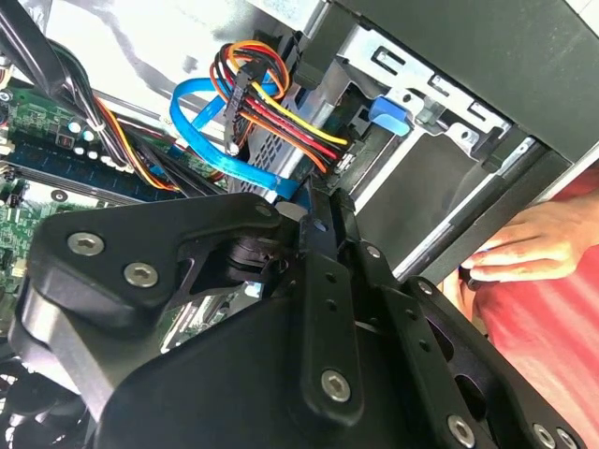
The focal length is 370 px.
real distance the point at (349, 376) to the point at (332, 40) = 97 mm
distance the point at (39, 365) to the point at (401, 166) = 226 mm
range to the point at (263, 325) = 81 mm
